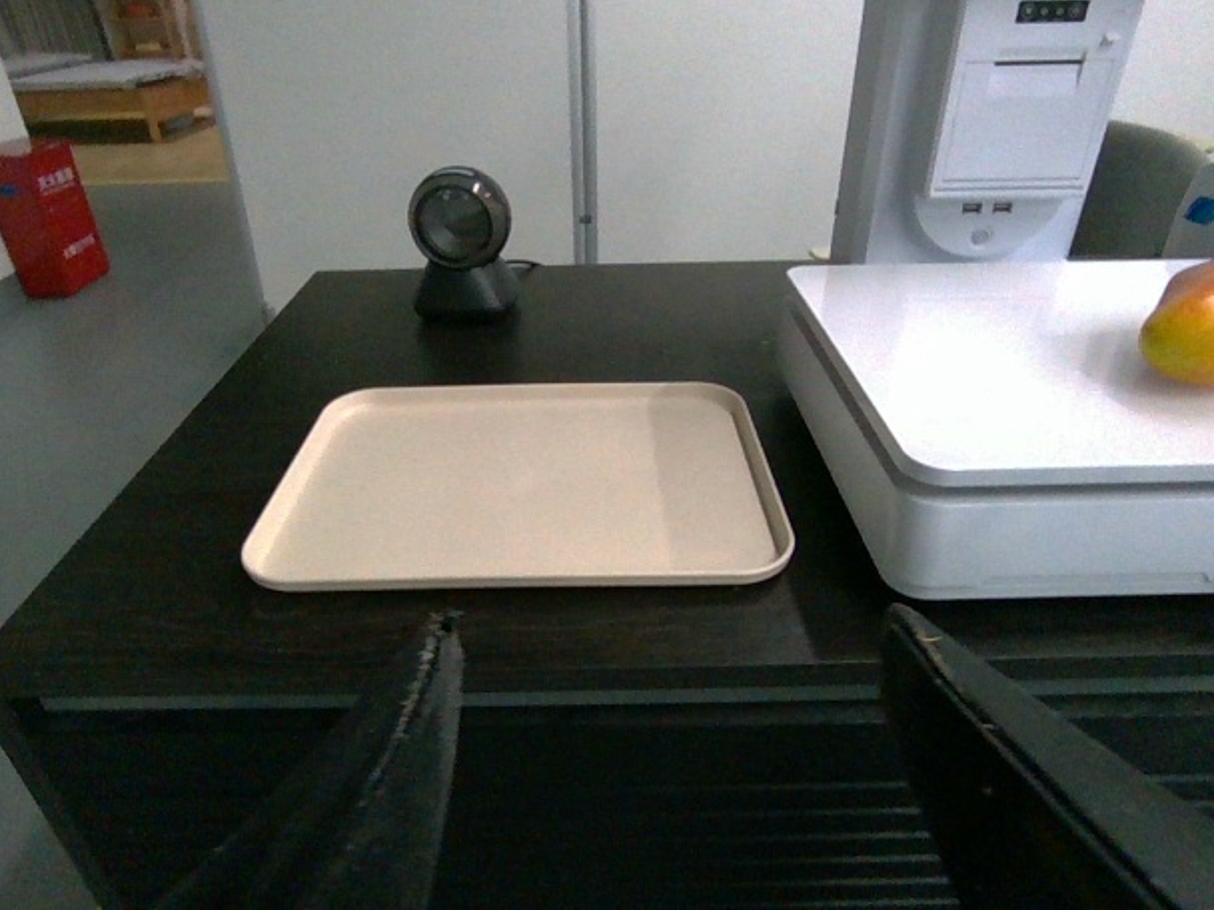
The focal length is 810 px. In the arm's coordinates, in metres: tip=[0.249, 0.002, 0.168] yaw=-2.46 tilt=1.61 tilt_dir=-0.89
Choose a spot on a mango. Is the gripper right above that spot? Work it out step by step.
Mango: at (1177, 336)
Going straight down, the gripper lands: below the picture
Gap right in the picture ~ 0.280 m
Gap up in the picture ~ 0.292 m
Picture right, in the arm's axes = (cos(yaw), sin(yaw)) = (cos(-2.46), sin(-2.46)) = (-0.777, -0.630)
Picture up, in the arm's axes = (-sin(yaw), cos(yaw)) = (0.630, -0.777)
Move = gap right * picture right + gap up * picture up = 0.280 * (-0.777, -0.630) + 0.292 * (0.630, -0.777) = (-0.034, -0.403) m
New position = tip + move = (0.249, 0.002) + (-0.034, -0.403) = (0.215, -0.401) m
Length of the move = sqrt((-0.034)**2 + (-0.403)**2) = 0.404 m
Lined up (within 0.02 m)? 0.404 >= 0.02, so no
